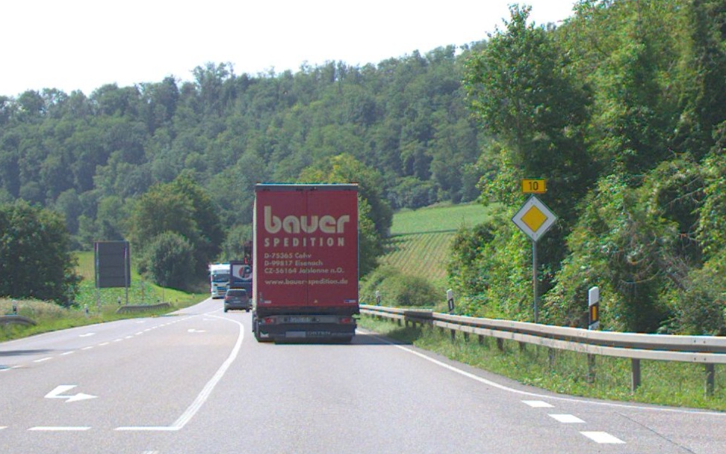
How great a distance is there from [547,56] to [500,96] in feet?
6.42

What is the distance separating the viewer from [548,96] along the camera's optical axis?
6851 centimetres

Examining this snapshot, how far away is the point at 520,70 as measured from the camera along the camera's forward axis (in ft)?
222

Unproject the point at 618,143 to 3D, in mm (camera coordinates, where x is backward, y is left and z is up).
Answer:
(-69132, -6919, 2232)

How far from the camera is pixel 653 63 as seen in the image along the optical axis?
6721 cm

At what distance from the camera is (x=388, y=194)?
62.7 metres

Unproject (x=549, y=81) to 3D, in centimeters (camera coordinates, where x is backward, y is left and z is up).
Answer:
(-6843, -499, 387)

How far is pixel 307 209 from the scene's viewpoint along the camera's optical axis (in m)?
62.6

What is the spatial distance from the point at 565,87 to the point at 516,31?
213 centimetres

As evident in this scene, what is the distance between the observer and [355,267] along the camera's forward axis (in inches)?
2467

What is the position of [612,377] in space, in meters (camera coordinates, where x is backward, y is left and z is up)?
(-32.02, -3.13, -1.87)

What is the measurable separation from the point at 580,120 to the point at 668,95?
2.94m

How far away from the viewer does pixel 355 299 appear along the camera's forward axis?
62.4 meters

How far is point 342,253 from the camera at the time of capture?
62.6 metres

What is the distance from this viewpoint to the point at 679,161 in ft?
217
